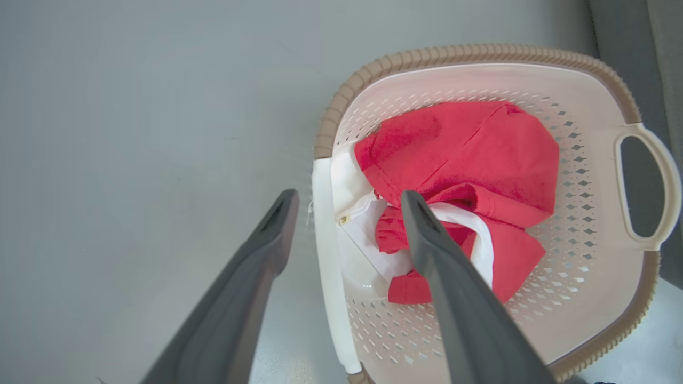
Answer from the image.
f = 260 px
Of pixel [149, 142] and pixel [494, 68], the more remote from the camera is pixel [149, 142].
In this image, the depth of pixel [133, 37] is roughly 9 inches.
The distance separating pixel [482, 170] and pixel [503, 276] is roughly 4 inches.
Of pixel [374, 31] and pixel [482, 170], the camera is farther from pixel [374, 31].
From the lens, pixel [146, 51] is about 9 inches away.
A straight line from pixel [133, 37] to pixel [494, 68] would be 12 inches long.
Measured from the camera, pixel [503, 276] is 9 inches away.
